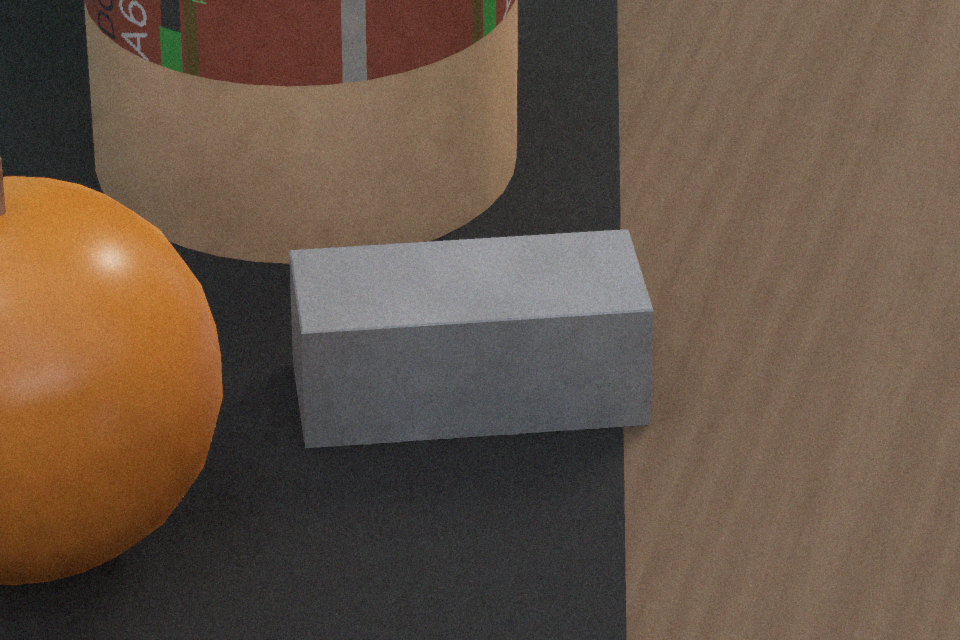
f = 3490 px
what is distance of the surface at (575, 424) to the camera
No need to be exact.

641 millimetres or so.

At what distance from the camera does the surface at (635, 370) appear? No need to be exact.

Somewhere near 637 millimetres.

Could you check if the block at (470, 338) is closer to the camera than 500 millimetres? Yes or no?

No.

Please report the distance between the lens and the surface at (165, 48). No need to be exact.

Depth: 675 millimetres.

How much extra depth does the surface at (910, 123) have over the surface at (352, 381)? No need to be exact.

112 millimetres farther.

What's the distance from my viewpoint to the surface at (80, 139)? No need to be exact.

735 millimetres or so.

